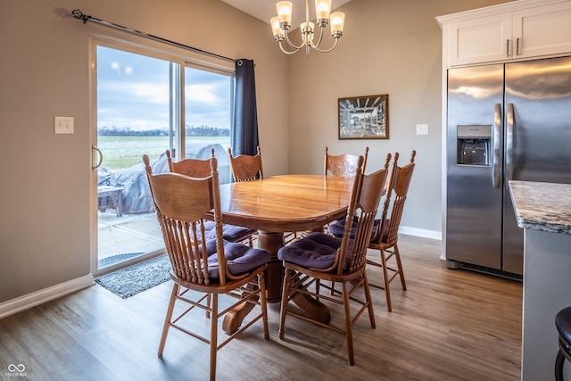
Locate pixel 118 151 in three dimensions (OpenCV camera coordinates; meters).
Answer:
(-1.42, -0.33, 2.84)

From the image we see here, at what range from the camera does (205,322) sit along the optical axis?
2.07 meters

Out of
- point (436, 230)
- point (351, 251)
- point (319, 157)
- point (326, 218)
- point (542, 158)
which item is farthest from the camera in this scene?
point (319, 157)

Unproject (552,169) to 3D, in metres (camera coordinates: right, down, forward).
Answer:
(1.98, -0.15, 2.46)

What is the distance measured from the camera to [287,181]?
2.84 m

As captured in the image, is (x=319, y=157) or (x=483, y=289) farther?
(x=319, y=157)

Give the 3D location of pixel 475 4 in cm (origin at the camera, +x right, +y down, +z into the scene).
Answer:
(189, -185, 332)

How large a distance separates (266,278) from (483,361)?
128 cm

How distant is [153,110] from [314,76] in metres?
2.28

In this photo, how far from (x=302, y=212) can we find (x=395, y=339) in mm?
949

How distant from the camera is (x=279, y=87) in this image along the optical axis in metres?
4.59

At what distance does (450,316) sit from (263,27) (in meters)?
3.78

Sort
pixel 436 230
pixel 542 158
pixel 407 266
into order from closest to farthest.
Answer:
pixel 542 158 < pixel 407 266 < pixel 436 230

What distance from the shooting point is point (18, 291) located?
87.3 inches

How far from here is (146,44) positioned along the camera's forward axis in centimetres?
288

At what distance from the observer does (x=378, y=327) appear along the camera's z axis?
79.4 inches

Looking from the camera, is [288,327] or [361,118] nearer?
[288,327]

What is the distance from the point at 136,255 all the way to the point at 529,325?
295cm

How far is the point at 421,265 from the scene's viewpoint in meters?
3.01

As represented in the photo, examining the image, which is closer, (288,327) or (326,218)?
(326,218)

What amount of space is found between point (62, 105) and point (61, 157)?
37 centimetres

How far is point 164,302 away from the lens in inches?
91.7

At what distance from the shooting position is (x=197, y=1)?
3307mm
